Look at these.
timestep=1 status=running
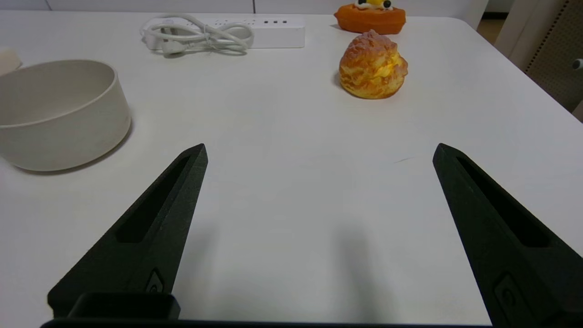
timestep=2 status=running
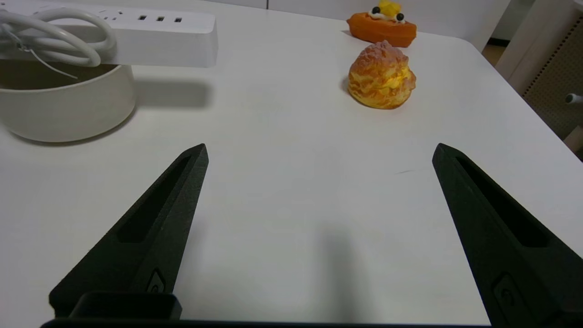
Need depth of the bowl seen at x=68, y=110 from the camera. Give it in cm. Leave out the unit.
21.9

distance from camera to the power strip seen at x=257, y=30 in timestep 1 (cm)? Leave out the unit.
43.8

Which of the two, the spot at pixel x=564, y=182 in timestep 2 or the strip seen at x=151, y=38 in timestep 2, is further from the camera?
spot at pixel x=564, y=182 in timestep 2

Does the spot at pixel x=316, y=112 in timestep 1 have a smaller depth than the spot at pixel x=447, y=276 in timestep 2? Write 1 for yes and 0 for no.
0

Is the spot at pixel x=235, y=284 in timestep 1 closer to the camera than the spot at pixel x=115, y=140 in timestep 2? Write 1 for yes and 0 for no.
1

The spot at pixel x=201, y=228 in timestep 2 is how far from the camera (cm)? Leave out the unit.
20.1

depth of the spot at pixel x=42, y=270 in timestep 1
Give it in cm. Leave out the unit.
18.3

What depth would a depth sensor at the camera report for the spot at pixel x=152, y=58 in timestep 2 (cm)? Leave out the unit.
24.1

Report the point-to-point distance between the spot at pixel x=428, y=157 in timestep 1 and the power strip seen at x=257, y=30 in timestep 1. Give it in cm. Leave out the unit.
31.0

